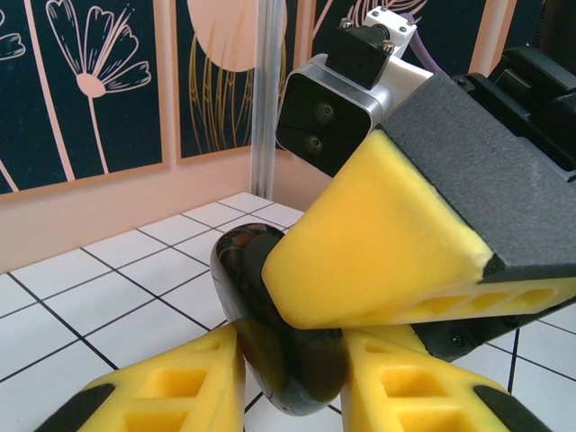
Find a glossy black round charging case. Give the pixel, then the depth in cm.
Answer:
(270, 333), 7.2 cm

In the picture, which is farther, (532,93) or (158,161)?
(158,161)

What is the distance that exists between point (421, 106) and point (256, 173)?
81.8 centimetres

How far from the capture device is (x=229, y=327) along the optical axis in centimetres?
8.8

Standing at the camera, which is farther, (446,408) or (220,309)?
(220,309)

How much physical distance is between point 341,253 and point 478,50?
0.657 m

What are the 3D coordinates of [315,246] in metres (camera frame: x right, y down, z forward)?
(0.006, 0.005, 0.069)

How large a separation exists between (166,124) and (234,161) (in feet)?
0.680

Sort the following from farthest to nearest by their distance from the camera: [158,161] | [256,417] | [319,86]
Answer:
[158,161] > [256,417] > [319,86]

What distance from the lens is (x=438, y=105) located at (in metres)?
0.078

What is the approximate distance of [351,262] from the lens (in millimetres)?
66

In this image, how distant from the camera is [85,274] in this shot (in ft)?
1.648

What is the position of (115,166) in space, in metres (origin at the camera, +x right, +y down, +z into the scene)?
(-0.281, -0.085, 0.583)

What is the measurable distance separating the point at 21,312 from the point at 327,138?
452 mm

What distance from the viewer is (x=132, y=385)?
0.213 feet

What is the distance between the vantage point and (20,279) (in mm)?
479

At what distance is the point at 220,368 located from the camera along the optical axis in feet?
0.233

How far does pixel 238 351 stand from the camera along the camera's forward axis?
83mm
